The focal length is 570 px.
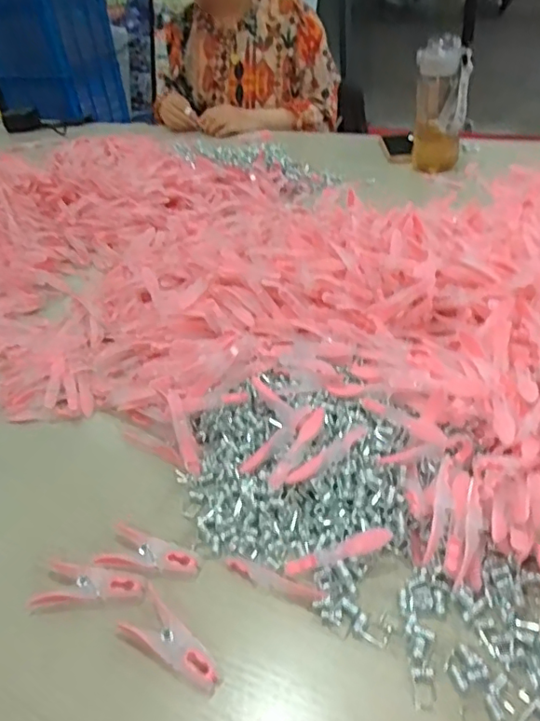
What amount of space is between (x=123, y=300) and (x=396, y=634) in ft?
1.530

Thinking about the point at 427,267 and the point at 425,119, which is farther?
the point at 425,119

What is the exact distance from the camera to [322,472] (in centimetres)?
44.2

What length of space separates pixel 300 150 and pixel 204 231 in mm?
493

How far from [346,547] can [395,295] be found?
0.300 m

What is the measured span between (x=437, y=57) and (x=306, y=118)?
1.641ft

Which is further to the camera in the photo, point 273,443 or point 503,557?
point 273,443

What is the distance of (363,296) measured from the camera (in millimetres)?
616

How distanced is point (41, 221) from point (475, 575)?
753mm

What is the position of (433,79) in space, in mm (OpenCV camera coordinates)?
(270, -464, 944)

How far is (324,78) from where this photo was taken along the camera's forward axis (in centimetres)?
142.1

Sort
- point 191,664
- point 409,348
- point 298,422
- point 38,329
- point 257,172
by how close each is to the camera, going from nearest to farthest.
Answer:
point 191,664, point 298,422, point 409,348, point 38,329, point 257,172

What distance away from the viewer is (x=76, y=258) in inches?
31.80

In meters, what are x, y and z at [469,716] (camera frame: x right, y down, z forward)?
(0.114, 0.204, 0.327)

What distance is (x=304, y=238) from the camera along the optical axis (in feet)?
2.124

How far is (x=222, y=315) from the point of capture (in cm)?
61.4

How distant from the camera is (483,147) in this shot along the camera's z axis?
1.086m

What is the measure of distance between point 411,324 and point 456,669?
340 mm

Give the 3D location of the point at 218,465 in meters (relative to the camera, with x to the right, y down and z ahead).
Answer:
(-0.044, 0.089, 0.486)

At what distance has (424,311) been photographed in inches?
23.37

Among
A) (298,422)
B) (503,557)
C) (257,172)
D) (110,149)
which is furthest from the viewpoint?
(110,149)

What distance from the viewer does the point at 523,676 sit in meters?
0.337

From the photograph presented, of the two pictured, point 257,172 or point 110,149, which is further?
point 110,149
